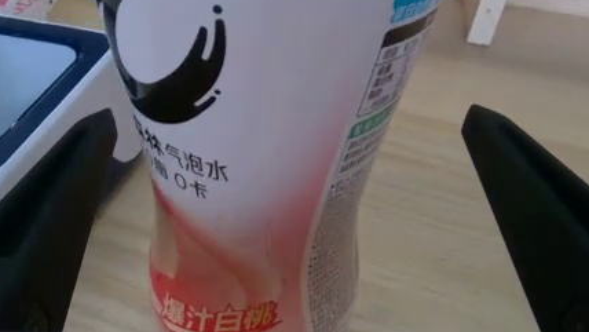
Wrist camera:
[request] Tell me which of the surface at (416, 181) and the surface at (518, 310) is more distant from the lens.
[reply] surface at (416, 181)
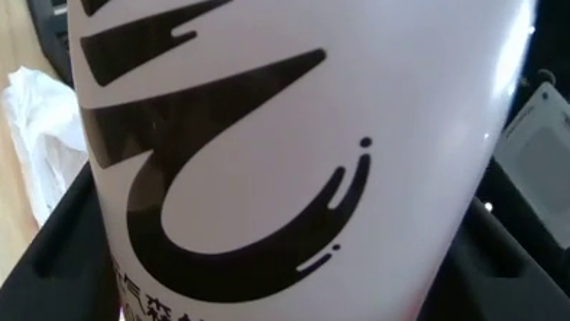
[request] Tell me which of the surface at (36, 16) and the surface at (544, 295) is more distant from the lens.
[reply] surface at (36, 16)
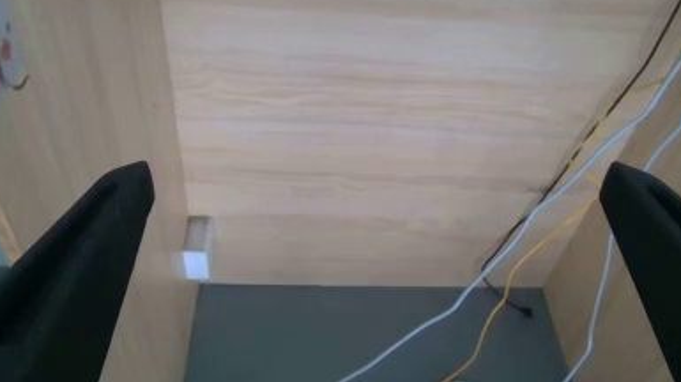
[request] Tell me which of the surface at (317, 204) and the surface at (175, 115) is more distant from the lens.
[reply] surface at (317, 204)
